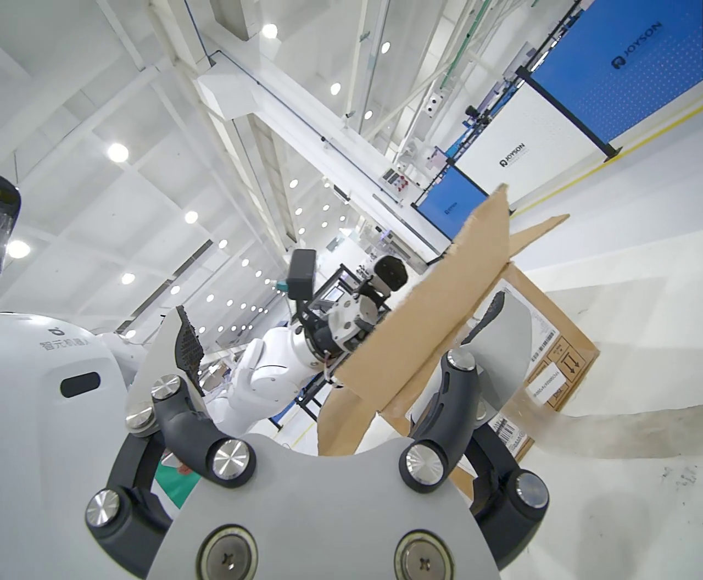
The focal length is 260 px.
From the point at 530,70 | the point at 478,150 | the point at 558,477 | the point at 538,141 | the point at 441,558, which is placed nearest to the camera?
the point at 441,558

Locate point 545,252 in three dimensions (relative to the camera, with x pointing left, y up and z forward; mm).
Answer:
(-1665, 244, 1965)

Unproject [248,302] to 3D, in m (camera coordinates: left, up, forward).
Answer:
(2.251, -0.502, 6.859)

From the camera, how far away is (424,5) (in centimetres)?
397.6

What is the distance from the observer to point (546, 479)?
0.238m

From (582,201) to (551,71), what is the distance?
1.238 metres

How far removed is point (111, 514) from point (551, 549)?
0.317 meters

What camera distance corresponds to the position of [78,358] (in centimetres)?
33.8

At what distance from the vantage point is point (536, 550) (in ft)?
0.645

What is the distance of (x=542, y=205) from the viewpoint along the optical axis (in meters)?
2.727

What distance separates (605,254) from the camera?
397 mm

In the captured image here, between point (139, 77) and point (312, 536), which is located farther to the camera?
point (139, 77)

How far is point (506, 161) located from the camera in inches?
123.45

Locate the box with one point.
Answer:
(440, 308)

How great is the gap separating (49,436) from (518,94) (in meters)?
3.748

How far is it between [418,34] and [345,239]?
13.351 feet

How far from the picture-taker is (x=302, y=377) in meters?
0.375

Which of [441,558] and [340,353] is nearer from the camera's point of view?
[441,558]
